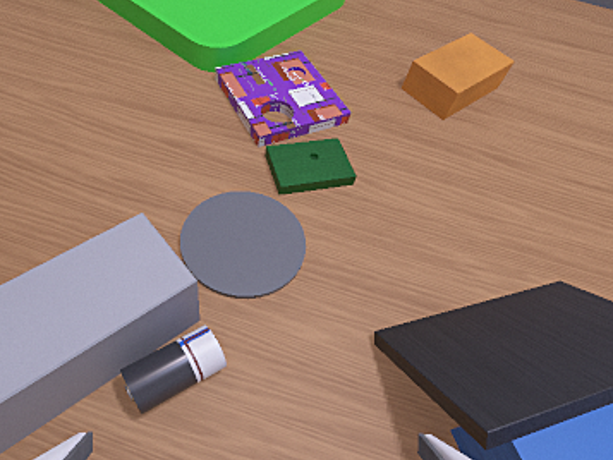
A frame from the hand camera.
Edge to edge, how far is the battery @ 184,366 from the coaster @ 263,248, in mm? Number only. 30
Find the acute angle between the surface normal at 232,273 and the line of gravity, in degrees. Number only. 0
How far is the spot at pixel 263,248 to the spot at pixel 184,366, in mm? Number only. 101
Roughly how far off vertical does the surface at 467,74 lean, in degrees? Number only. 89
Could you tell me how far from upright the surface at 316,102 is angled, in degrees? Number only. 90
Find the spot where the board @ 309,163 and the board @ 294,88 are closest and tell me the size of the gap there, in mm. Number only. 10
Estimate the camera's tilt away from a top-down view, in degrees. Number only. 37
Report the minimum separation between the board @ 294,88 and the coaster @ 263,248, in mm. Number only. 50
